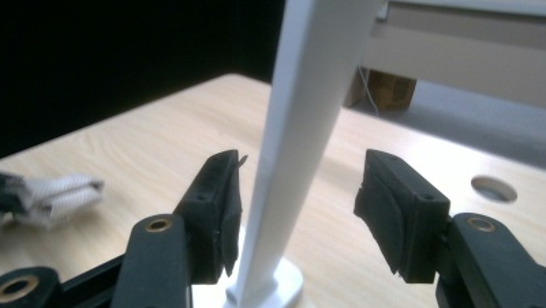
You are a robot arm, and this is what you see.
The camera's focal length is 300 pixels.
**Question:** Does the gap between the lens and pixel column 96, row 233 exceed 20 centimetres?
**Answer:** Yep.

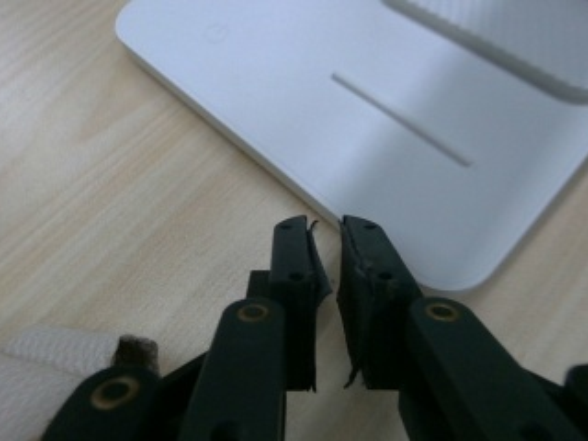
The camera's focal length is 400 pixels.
**Question:** Does the gap between the lens and pixel column 497, row 146 exceed 6 centimetres?
**Answer:** Yep.

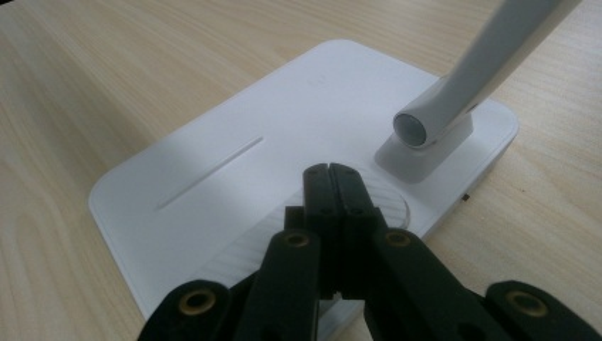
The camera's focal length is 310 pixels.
**Question:** Does the gap between the lens and pixel column 463, row 202 exceed 20 centimetres?
**Answer:** Nope.

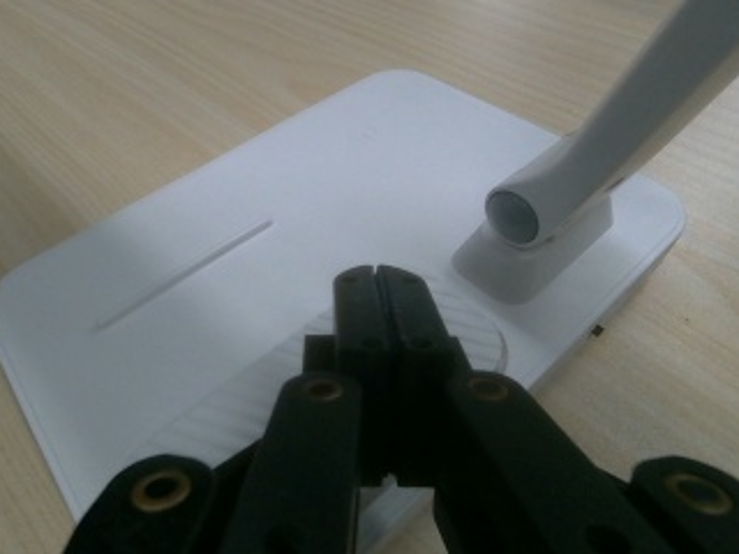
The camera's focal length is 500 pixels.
**Question:** Does the gap between the lens and pixel column 523, row 135 exceed 9.9 centimetres?
**Answer:** Yep.

